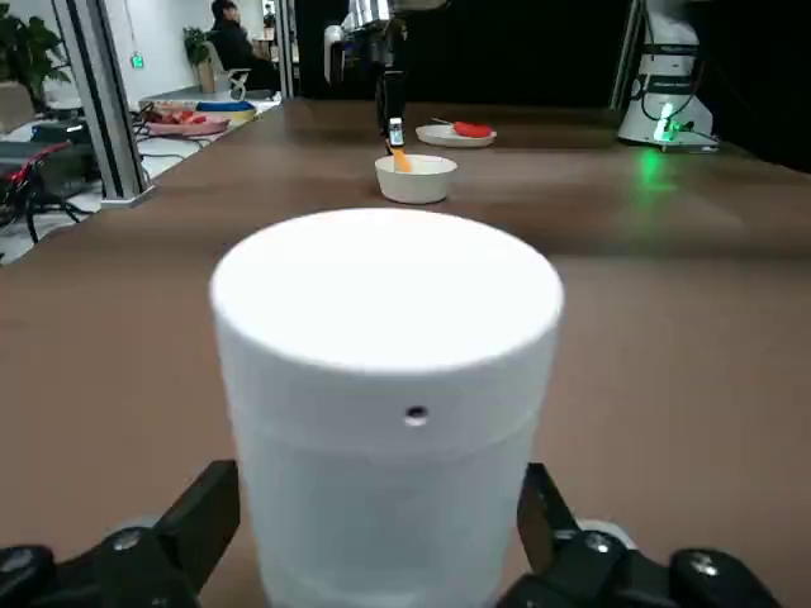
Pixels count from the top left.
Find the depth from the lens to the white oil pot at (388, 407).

Its depth is about 74 mm.

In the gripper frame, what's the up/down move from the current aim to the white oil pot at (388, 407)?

Moving 46 mm up aligns it.

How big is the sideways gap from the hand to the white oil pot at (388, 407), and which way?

7 mm right or so.

